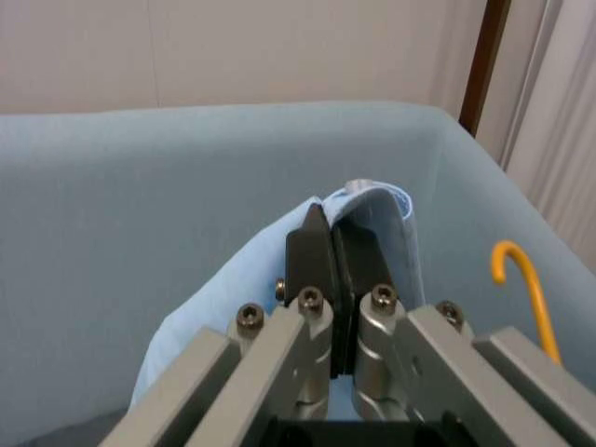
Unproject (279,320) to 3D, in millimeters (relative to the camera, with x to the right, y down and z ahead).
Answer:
(-4, 19, 79)

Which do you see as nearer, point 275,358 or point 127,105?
point 275,358

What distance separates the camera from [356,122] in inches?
24.83

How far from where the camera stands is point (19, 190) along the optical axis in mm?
404

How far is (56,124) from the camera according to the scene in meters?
0.445

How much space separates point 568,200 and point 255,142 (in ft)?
3.253

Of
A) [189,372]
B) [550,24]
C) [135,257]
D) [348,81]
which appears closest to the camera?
[189,372]

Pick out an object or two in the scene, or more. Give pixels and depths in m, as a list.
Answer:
- blue cloth (377,209): 0.125 m

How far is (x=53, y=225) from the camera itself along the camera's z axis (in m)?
0.429

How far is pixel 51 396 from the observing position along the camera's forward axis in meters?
0.485

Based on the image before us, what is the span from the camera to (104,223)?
1.497ft

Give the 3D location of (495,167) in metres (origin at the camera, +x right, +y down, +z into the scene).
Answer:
(0.434, -0.096, 0.648)

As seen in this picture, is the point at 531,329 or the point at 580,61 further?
the point at 580,61

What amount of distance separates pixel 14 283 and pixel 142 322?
6.96 inches

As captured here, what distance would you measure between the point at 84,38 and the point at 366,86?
599 mm

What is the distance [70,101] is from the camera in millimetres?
514

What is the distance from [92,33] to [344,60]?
1.660 ft

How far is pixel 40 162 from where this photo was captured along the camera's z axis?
412 millimetres
